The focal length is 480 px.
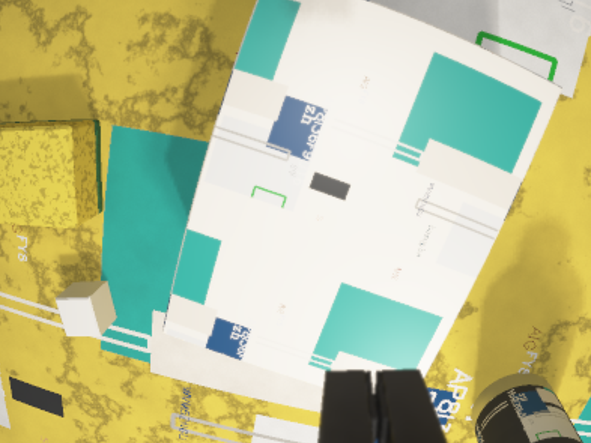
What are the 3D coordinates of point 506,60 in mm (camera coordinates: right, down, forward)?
(80, -64, 168)

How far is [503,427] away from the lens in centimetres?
26.3

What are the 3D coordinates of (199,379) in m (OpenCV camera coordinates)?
(-0.070, 0.111, 0.327)

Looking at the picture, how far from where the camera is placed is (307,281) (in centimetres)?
20.3

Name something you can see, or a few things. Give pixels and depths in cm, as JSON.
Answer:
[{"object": "sponge", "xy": [32, 173], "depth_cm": 25.5}, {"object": "cube", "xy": [86, 308], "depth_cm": 28.7}, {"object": "box", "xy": [349, 185], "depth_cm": 19.0}]

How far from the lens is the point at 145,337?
1.054 ft

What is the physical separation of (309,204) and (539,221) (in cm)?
16.2

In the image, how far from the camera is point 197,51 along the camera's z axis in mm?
264

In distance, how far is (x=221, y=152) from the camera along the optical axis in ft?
0.627

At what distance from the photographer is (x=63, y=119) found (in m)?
0.283

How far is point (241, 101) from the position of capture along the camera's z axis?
0.185m

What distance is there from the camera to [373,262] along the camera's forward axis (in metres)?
0.198
